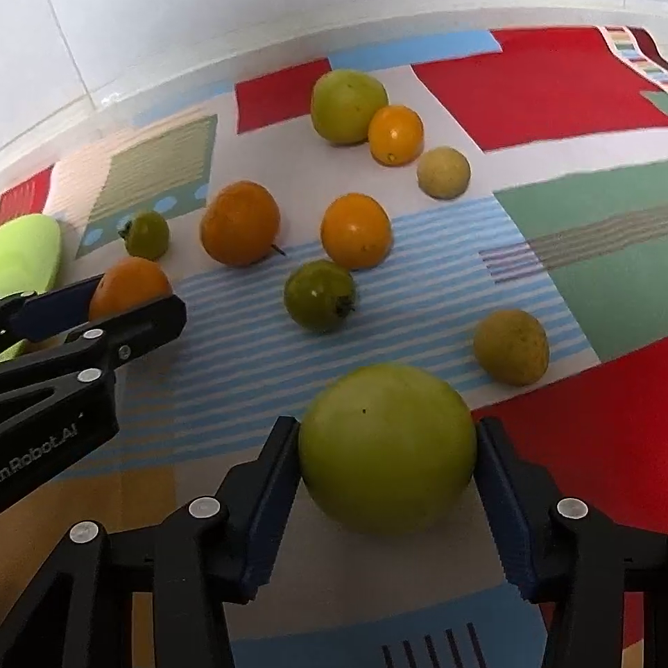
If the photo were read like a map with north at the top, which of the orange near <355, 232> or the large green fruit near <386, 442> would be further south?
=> The large green fruit.
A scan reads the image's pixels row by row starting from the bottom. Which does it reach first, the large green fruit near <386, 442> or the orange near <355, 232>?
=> The large green fruit.
